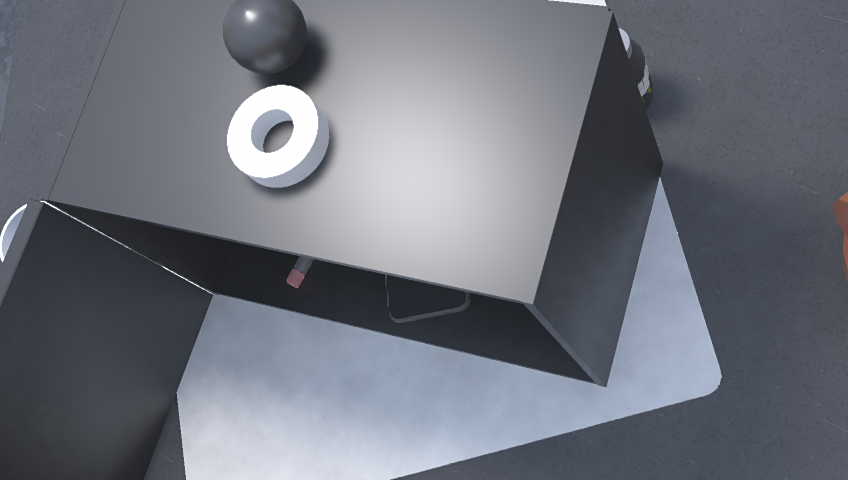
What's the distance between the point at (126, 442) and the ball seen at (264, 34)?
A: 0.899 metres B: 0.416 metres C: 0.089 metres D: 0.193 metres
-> B: 0.416 metres
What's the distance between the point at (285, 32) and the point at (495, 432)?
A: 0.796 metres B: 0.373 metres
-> B: 0.373 metres
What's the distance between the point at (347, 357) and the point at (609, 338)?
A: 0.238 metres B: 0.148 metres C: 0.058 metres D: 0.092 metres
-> A: 0.238 metres
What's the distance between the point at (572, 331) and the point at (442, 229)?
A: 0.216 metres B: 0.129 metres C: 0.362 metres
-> B: 0.129 metres
